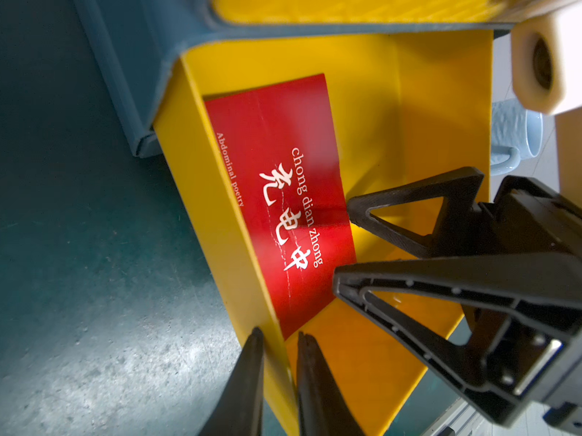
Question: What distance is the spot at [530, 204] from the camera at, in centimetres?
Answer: 11.6cm

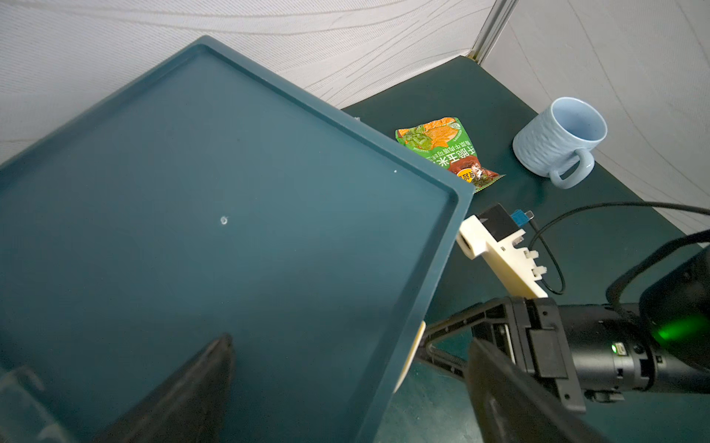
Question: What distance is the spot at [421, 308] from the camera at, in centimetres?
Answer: 11.5cm

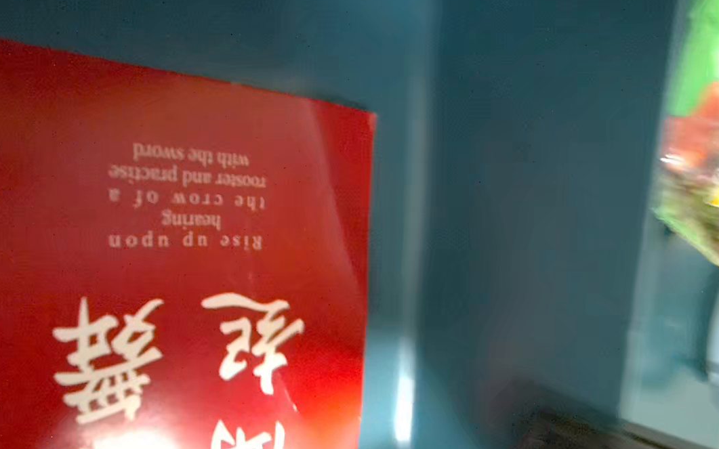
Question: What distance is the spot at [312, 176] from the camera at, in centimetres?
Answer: 11.6cm

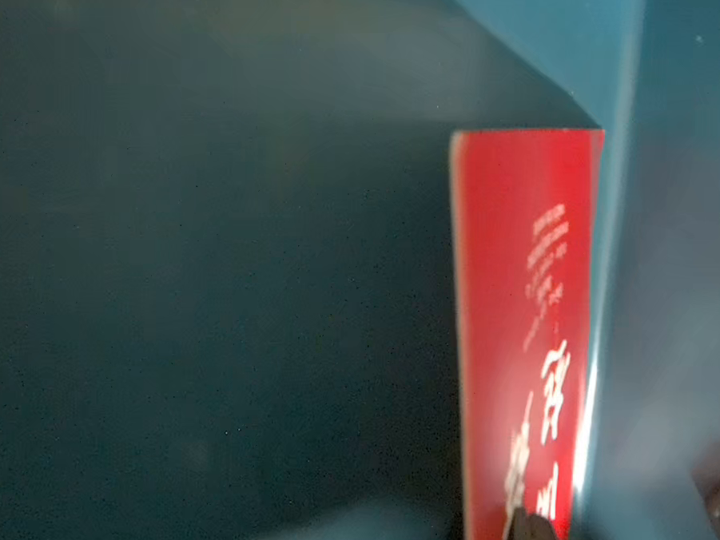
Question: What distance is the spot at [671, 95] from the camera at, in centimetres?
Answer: 11.3cm

